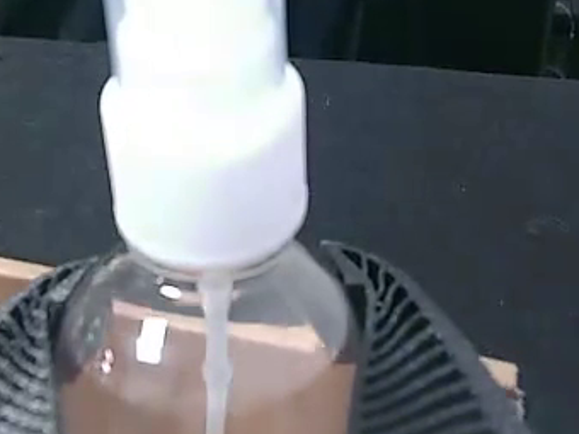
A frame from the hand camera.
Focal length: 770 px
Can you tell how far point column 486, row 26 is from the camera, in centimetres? Its depth is about 164.8 cm.
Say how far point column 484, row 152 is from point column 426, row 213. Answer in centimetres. It's about 3.7 cm.
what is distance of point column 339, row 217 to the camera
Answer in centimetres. Close to 24.7 cm.
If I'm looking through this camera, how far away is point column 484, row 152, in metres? Somewhere near 0.265 m.
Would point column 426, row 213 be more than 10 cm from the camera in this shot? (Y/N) Y
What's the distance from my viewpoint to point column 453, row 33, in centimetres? Somewhere near 165.6 cm.
